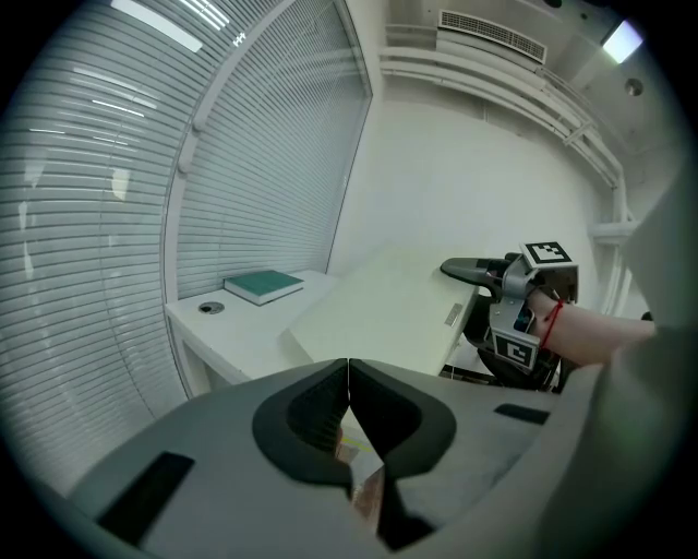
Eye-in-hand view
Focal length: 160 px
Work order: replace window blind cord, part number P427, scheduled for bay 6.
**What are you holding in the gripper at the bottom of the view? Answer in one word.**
Nothing

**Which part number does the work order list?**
The work order lists part number P427.

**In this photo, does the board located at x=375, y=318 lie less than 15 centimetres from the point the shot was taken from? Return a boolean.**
false

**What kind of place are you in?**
You are in a white-walled indoor room with large windows covered by blinds.

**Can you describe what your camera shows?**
A fisheye view over black gripper jaws shows a white desk with a green book on it, a large pale panel, windows with blinds, and a person's arm with another gripper device bearing square black-and-white markers.

